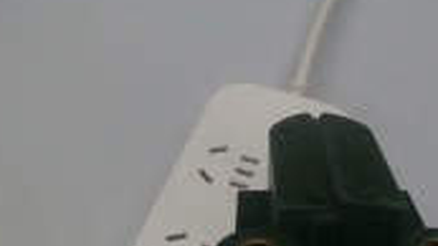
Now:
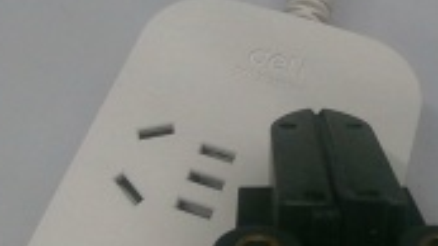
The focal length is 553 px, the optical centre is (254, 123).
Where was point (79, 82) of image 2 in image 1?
[165, 133]
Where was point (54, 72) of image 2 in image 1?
[150, 127]
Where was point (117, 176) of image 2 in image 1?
[199, 171]
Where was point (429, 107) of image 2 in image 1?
hidden
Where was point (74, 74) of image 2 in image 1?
[162, 128]
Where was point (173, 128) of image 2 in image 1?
[227, 149]
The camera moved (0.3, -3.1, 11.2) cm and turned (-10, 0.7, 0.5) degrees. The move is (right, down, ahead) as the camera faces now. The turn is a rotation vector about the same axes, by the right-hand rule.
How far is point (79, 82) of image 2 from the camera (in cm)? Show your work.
Same point in image 1: (165, 133)
Lens distortion: small
Corrected for the turn = (165, 133) rotated by (10, -0.7, -0.5) degrees = (157, 37)
Shift in x = 157 - 79 = 78 px
Pixels from centre = 157 - 254 = -97 px
Depth = (focal length × move right - pixels from centre × move ahead) / shift = (553 × 0.3 - (-97) × 11.2) / 78 = (165.9 - (-1086.4)) / 78 = 1252.3 / 78 = 16.1 cm
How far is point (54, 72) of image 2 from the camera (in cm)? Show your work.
Same point in image 1: (150, 127)
Lens distortion: small
Corrected for the turn = (150, 127) rotated by (10, -0.7, -0.5) degrees = (141, 30)
Shift in x = 141 - 54 = 87 px
Pixels from centre = 141 - 254 = -113 px
Depth = (focal length × move right - pixels from centre × move ahead) / shift = (553 × 0.3 - (-113) × 11.2) / 87 = (165.9 - (-1265.6)) / 87 = 1431.5 / 87 = 16.5 cm
